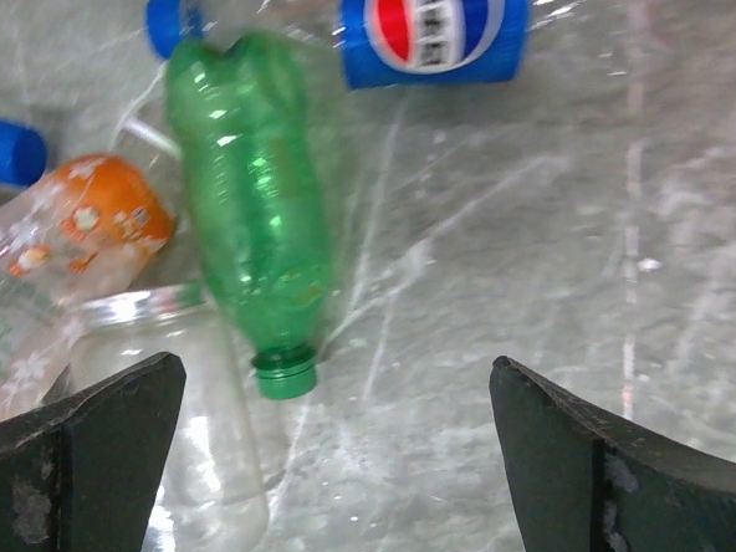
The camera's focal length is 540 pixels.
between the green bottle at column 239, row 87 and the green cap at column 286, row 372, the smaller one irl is the green cap.
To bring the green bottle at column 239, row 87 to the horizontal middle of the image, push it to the right.
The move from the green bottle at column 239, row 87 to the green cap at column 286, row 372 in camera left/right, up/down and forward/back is 13 mm right, 117 mm down and 40 mm forward.
